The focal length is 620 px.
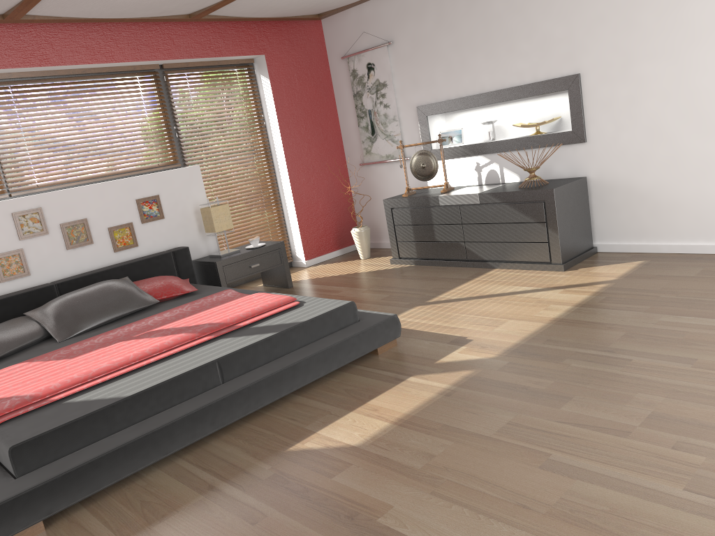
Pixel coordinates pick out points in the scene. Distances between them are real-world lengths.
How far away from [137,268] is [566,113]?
3.64 meters

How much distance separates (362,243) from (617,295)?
9.35 feet

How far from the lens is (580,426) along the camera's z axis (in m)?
2.36

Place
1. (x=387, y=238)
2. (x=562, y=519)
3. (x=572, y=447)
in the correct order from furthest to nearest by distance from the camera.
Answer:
1. (x=387, y=238)
2. (x=572, y=447)
3. (x=562, y=519)

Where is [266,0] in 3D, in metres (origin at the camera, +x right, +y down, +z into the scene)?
(-0.71, -2.08, 4.80)

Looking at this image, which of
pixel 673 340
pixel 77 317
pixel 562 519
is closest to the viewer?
pixel 562 519

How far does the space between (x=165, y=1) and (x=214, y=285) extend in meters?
2.17

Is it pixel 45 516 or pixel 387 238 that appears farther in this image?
pixel 387 238

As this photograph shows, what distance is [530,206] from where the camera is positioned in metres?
4.57

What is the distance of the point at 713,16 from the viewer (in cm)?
390

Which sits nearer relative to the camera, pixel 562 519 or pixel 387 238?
pixel 562 519

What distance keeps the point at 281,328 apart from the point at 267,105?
3.46m

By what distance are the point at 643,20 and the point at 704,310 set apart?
2.12m

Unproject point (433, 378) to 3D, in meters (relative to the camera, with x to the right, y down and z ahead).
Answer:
(0.38, 0.54, 3.04)

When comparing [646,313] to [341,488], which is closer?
[341,488]

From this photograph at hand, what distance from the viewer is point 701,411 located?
2318mm

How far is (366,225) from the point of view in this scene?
6.16 m

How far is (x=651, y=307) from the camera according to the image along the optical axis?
11.4ft

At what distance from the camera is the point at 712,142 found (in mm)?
4106

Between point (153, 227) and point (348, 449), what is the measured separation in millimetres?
3251

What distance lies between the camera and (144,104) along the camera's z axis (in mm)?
5287

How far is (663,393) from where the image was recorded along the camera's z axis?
2.50 metres

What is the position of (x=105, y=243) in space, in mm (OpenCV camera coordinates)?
(-1964, -188, 4832)
